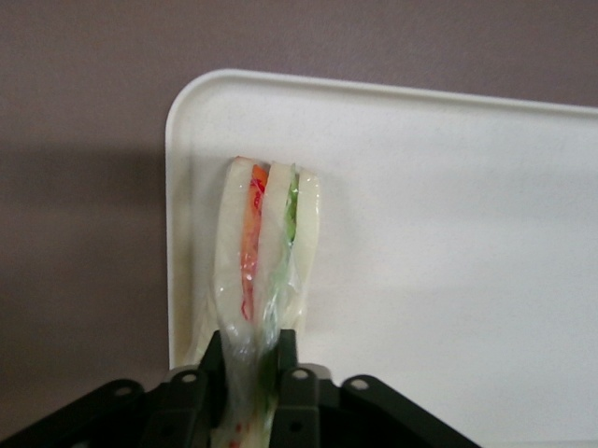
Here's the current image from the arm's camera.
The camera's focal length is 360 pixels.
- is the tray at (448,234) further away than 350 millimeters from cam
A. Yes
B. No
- B. No
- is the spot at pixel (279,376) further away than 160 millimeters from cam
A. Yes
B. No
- B. No
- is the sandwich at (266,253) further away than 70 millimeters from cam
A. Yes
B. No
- A. Yes
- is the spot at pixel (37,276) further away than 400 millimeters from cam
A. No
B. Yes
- A. No
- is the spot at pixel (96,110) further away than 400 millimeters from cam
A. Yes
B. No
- B. No
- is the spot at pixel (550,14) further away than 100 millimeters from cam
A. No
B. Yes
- B. Yes
